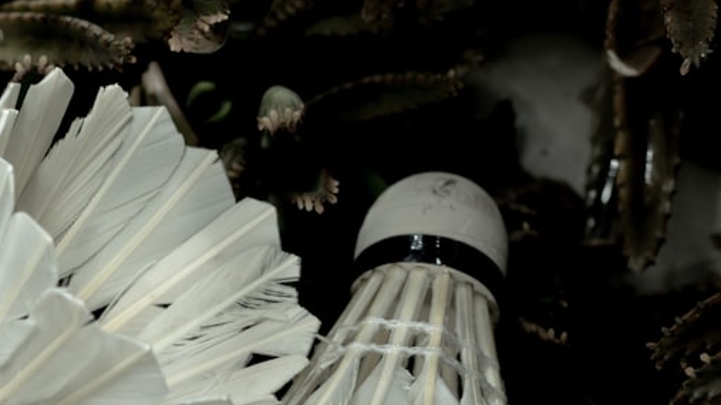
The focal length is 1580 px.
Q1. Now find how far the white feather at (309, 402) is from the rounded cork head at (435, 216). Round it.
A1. Somewhere around 5 centimeters.

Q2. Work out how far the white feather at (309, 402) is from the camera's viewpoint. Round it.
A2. Roughly 25 centimeters.

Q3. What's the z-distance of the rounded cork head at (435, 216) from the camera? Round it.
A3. The depth is 28 centimeters.

